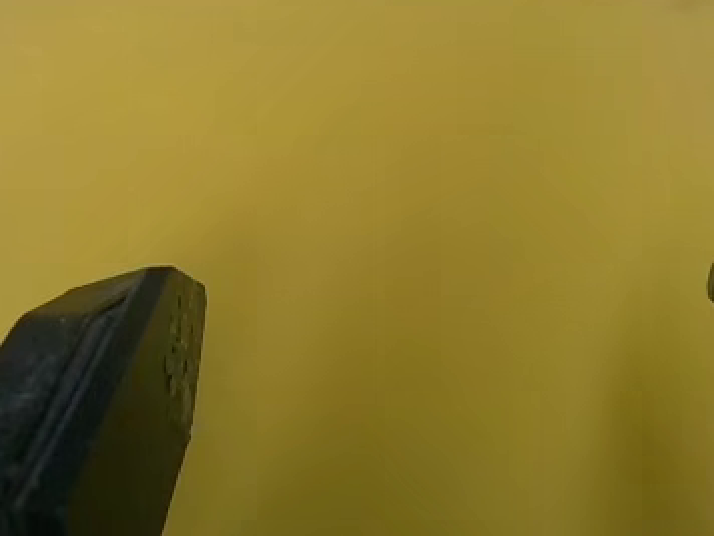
Question: How much distance separates the camera from the spot at (366, 322)? Roughly is fine.
Answer: 12 cm

Question: What's the distance to the spot at (157, 378) from the camera position? Roughly is fine.
Answer: 8 cm

Question: is the camera less than 9 cm away from the spot at (353, 304)
Answer: no

Question: the spot at (612, 406) or the spot at (163, 480) nearer to camera
Answer: the spot at (163, 480)

Question: How far away from the viewer does the spot at (299, 452) sit? Roughly is fine.
Answer: 10 cm

Question: How far away from the viewer does the spot at (9, 430) sit? Roughly is fine.
Answer: 6 cm

